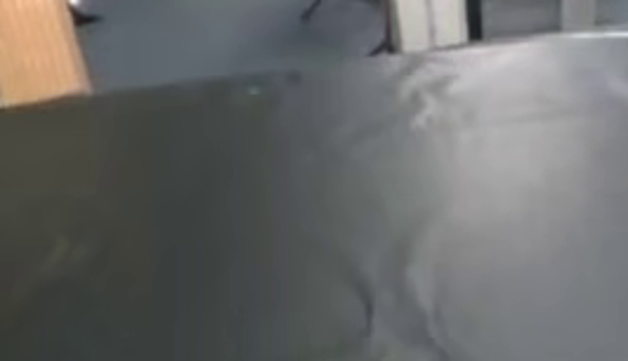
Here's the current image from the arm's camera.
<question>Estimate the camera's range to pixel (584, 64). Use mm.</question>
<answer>561</answer>
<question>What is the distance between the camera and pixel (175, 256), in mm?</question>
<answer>431</answer>
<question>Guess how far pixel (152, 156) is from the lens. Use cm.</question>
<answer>55.0</answer>
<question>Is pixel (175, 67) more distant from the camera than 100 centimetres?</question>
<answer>yep</answer>
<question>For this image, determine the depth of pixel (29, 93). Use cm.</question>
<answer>268.0</answer>
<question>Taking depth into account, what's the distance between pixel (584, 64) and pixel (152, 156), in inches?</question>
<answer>12.3</answer>
